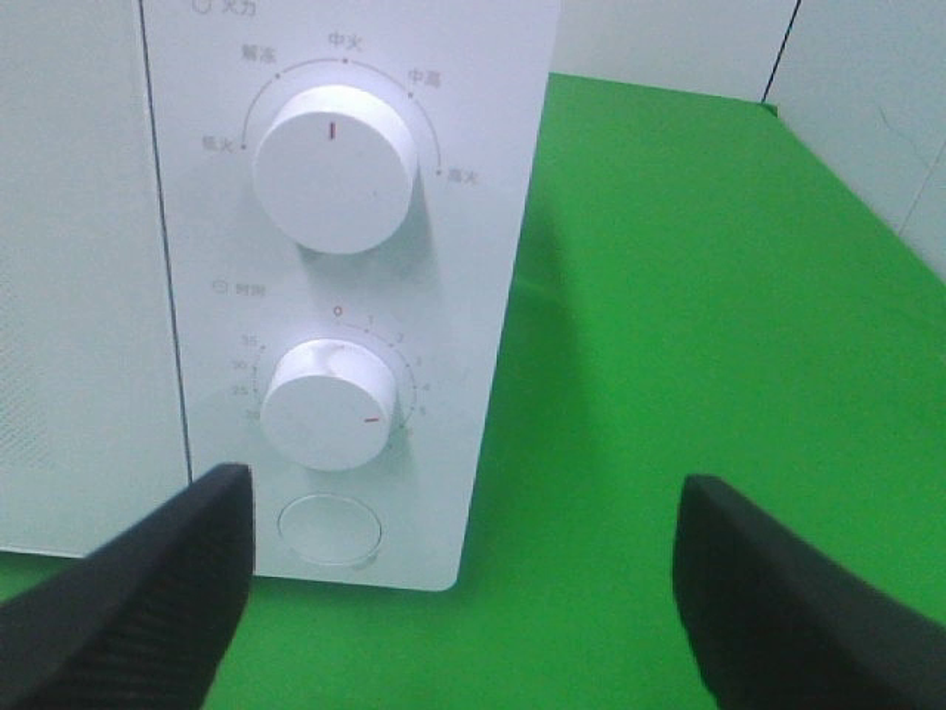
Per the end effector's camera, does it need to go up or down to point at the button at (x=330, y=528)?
down

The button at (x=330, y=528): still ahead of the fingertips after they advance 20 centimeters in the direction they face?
no

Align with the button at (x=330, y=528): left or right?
left

